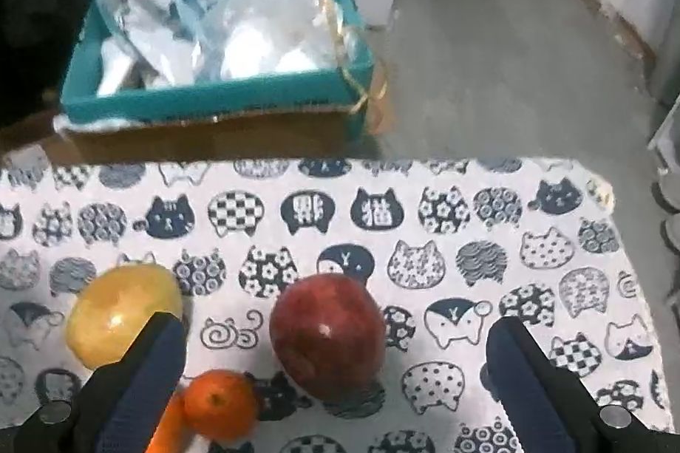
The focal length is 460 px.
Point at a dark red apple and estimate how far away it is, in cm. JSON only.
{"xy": [327, 333], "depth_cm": 23.7}
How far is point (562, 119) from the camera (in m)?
1.013
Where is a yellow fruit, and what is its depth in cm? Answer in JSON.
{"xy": [118, 300], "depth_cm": 23.5}
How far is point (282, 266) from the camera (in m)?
0.320
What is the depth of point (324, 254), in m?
0.325
